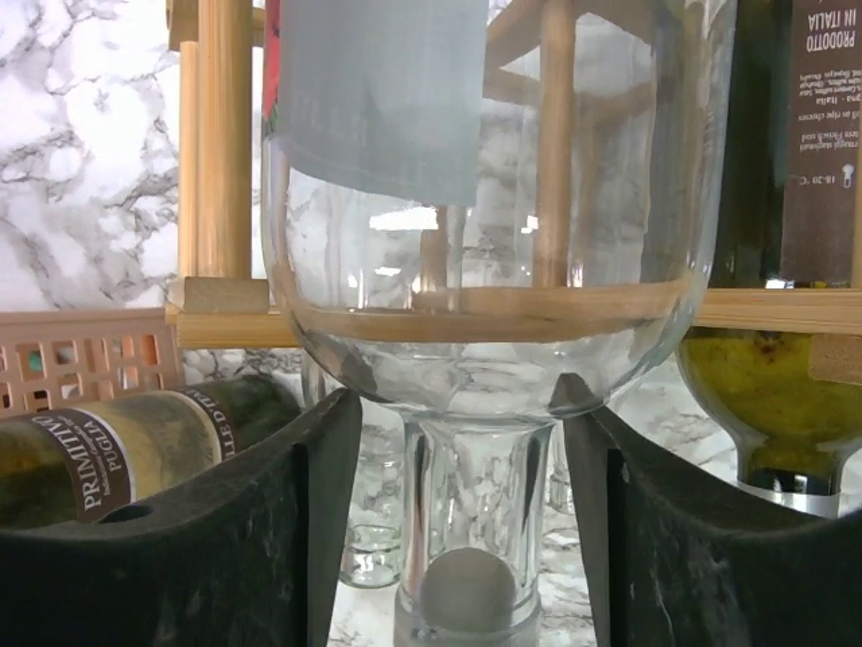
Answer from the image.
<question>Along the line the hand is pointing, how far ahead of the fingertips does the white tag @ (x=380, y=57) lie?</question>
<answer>about 1.6 centimeters</answer>
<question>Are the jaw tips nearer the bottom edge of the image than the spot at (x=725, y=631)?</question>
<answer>no</answer>
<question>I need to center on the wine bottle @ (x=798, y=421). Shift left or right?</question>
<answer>right</answer>
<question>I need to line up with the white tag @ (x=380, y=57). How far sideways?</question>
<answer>left by 1.2 centimeters</answer>
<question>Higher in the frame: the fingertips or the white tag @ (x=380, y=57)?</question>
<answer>the white tag @ (x=380, y=57)</answer>
